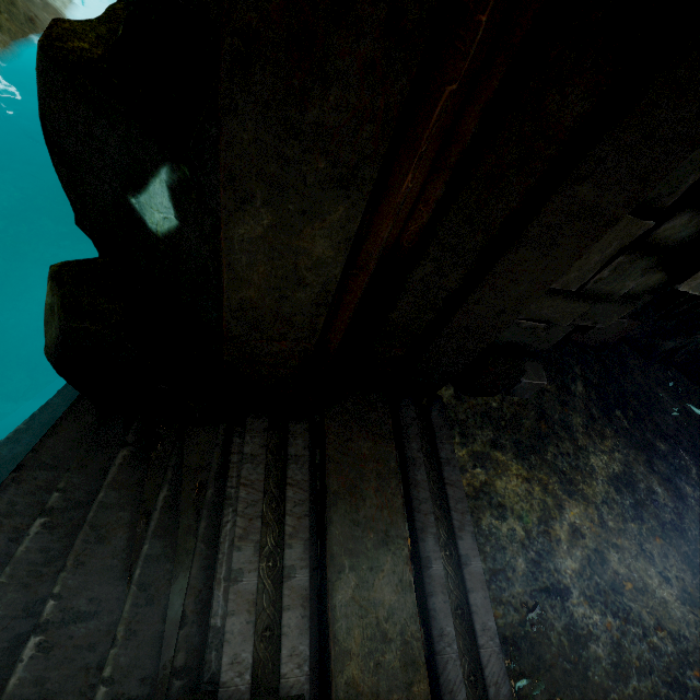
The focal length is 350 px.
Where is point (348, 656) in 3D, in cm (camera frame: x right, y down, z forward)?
(-1, 182, 208)

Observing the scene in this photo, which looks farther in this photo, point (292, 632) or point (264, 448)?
point (264, 448)

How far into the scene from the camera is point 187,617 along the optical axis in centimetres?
226

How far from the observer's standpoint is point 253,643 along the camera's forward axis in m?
2.01

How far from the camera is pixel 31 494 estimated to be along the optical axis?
10.8 feet

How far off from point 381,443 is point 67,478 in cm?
291

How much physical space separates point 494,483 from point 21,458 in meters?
4.75

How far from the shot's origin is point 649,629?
108 inches

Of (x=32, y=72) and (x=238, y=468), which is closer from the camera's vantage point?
(x=238, y=468)

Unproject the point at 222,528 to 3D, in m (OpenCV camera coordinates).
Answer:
(-0.88, 1.23, 2.42)

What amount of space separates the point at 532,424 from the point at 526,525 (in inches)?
38.2

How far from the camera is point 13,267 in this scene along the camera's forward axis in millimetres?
5410

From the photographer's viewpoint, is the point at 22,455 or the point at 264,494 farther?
the point at 22,455

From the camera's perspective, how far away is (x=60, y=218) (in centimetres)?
617

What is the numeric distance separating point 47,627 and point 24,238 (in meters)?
5.93

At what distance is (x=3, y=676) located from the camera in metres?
2.47

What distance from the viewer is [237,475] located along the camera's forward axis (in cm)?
260

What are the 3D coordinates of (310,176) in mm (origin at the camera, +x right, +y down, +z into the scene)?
(-142, -615, 1241)

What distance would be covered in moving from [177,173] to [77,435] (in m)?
3.08

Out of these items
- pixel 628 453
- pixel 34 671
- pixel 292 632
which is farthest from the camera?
pixel 628 453

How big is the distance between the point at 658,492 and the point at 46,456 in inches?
245

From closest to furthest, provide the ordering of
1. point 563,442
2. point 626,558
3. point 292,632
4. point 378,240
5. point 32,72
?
point 378,240
point 292,632
point 626,558
point 563,442
point 32,72

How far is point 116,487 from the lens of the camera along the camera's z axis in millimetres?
3037
